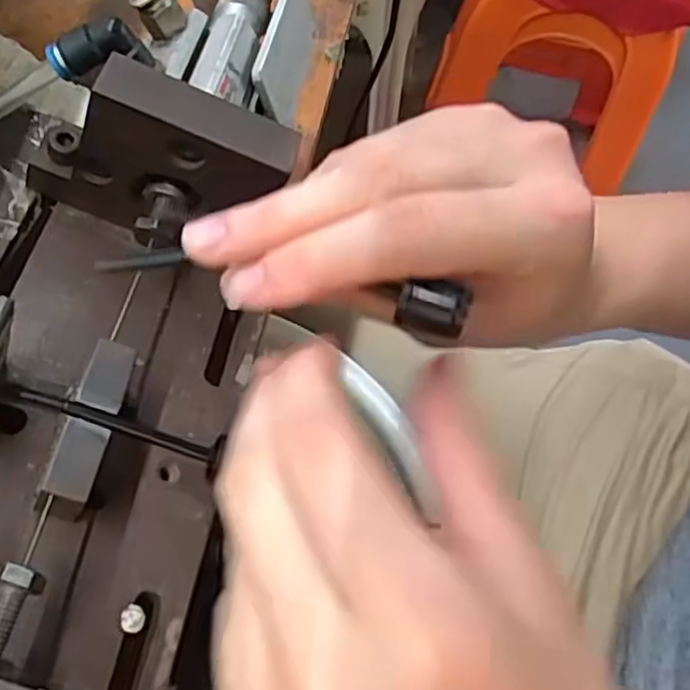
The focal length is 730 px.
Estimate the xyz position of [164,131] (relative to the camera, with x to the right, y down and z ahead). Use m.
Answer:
(-0.059, -0.070, 0.228)

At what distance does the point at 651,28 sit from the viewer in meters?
0.930

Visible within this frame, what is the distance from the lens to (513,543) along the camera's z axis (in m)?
0.172

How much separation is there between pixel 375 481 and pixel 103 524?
0.129 m

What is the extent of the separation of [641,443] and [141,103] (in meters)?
0.346

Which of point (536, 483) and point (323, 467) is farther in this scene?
point (536, 483)

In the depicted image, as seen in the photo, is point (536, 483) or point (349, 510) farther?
point (536, 483)

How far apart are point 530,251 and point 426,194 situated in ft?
0.095

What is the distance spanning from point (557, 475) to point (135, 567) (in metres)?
0.271

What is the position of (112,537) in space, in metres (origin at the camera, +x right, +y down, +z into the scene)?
(-0.076, 0.062, 0.243)

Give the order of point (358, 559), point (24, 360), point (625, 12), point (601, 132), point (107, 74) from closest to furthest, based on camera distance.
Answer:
point (358, 559)
point (107, 74)
point (24, 360)
point (625, 12)
point (601, 132)

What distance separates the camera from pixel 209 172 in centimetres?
24.4

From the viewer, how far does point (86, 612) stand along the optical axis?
0.232 m

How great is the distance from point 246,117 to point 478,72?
98.5 cm

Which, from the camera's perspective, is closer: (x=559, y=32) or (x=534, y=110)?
(x=559, y=32)

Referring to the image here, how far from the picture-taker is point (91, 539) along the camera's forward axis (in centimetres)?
24.0

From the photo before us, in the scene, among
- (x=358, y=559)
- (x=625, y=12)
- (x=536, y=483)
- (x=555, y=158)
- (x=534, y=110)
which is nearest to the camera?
(x=358, y=559)

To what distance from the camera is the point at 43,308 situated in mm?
256

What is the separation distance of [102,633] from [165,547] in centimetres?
3.1

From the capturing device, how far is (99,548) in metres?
0.240

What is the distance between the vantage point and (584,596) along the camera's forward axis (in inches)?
16.26

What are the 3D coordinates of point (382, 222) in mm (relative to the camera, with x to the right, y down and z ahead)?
(9, -29, 173)

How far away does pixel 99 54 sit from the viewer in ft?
0.756
